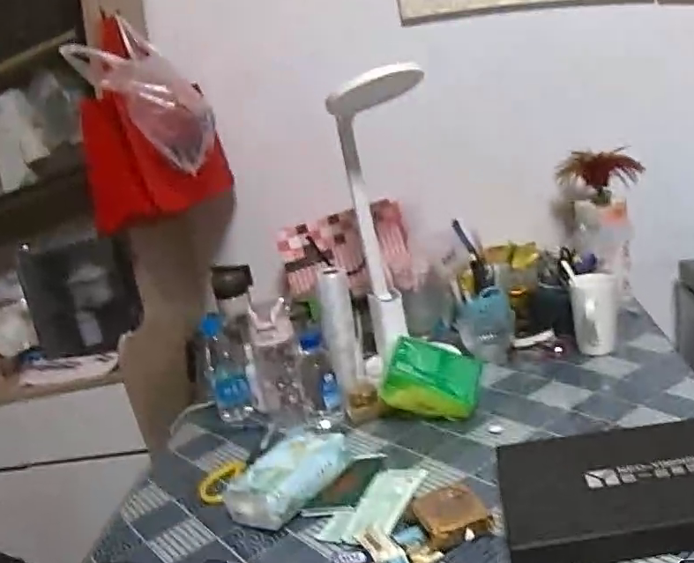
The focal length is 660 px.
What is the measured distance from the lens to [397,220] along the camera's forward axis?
1.328 meters

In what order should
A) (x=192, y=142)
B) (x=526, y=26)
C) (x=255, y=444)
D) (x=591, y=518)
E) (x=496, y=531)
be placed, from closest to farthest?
(x=591, y=518), (x=496, y=531), (x=255, y=444), (x=192, y=142), (x=526, y=26)

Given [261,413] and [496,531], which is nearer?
[496,531]

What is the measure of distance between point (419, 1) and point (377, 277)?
0.581m

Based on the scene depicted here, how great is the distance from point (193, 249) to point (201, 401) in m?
0.399

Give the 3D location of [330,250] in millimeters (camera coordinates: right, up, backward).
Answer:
(-33, 61, -1291)

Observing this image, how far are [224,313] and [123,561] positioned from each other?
566 millimetres

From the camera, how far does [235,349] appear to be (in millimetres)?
1077

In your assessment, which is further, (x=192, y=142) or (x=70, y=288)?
(x=70, y=288)

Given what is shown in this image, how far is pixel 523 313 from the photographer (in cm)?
119.5

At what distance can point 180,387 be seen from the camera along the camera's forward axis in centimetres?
129.2

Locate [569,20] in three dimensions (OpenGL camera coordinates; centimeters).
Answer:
(41.7, 54.2, -120.8)

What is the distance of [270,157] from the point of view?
137.7 cm

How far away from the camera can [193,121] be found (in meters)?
1.081

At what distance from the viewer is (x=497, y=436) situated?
0.855 m

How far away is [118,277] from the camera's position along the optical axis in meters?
1.216

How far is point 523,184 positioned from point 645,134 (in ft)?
0.914
